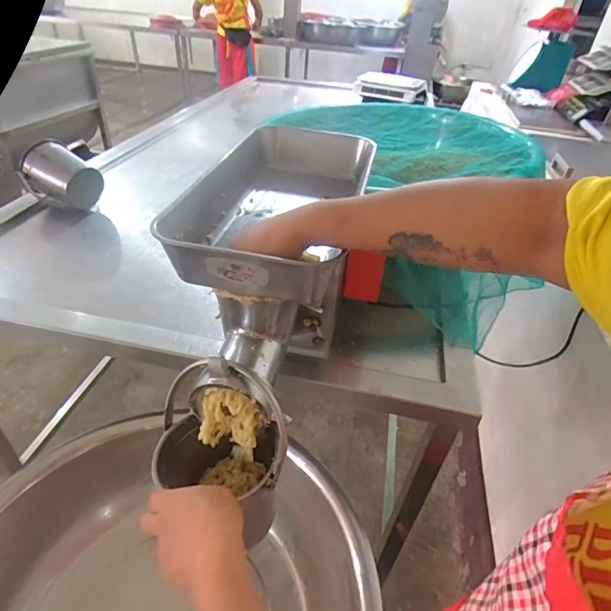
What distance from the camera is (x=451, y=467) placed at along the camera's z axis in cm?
143.7

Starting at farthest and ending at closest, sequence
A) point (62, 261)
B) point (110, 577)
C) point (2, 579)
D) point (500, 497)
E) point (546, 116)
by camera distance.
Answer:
point (546, 116) > point (500, 497) > point (62, 261) > point (110, 577) > point (2, 579)

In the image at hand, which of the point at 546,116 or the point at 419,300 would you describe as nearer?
the point at 419,300

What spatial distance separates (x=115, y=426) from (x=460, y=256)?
0.68m

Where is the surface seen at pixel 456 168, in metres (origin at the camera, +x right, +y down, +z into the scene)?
(0.365, -0.330, 1.005)

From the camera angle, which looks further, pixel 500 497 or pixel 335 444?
pixel 335 444

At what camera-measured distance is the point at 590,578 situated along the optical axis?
208mm

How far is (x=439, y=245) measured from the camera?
0.35 metres

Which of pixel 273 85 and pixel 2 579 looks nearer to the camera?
pixel 2 579

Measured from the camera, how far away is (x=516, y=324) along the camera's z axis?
120.4 centimetres

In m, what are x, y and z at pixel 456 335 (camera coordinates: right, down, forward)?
(0.267, 0.053, 0.734)

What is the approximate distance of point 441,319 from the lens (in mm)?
738

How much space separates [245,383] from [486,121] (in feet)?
3.39

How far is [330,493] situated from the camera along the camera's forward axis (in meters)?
0.68

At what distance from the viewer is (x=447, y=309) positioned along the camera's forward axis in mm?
761

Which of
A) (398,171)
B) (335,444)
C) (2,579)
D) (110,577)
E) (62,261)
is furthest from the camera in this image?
(335,444)

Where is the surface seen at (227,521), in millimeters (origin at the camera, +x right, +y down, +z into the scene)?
(-66, 182, 352)

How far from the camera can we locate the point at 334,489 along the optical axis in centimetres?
69.0

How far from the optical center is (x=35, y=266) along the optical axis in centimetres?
86.9

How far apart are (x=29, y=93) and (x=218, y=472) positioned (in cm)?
228.8

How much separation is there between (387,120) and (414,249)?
0.95m

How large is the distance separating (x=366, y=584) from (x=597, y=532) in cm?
46.1

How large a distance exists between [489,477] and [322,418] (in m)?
0.55
